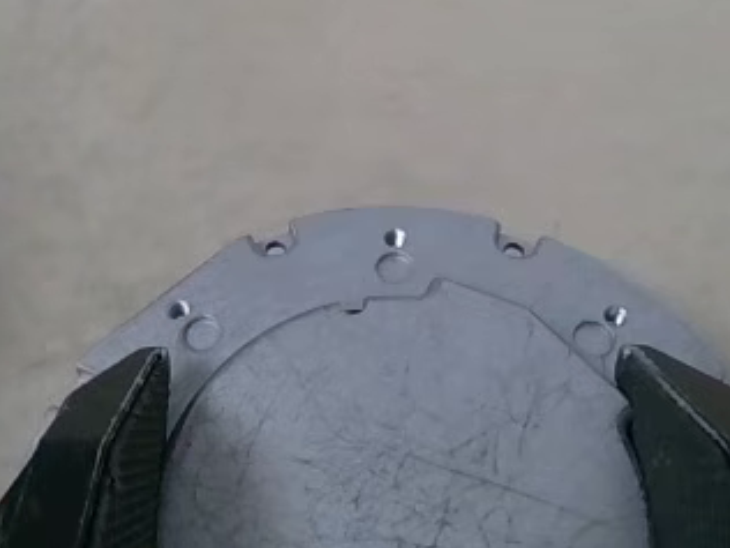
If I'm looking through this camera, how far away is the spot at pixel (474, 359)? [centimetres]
I'd estimate 10.3 cm.
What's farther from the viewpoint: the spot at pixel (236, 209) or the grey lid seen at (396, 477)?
The spot at pixel (236, 209), by depth.
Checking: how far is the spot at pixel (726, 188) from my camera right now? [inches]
Around 6.3 in.
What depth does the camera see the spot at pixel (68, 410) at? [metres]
That's 0.089 m.
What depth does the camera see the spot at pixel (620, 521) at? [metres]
The spot at pixel (620, 521) sits about 0.093 m away.
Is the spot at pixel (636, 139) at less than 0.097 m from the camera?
No.
